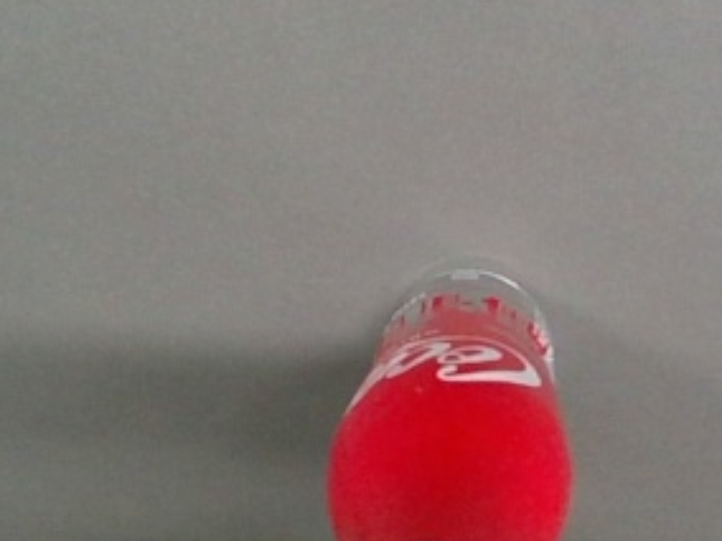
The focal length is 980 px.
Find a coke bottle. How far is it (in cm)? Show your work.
Location: (451, 466)
Endpoints: (333, 524), (562, 527)
Span in the image = √((562 - 333)² + (527 - 524)²) = 229 px
Real span ≈ 4.1 cm
Depth = focal length · real span / span in the image = 980 · 4.1 / 229 = 17.5 cm
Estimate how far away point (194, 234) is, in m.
0.298
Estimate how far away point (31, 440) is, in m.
0.312
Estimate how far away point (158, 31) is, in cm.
28.5
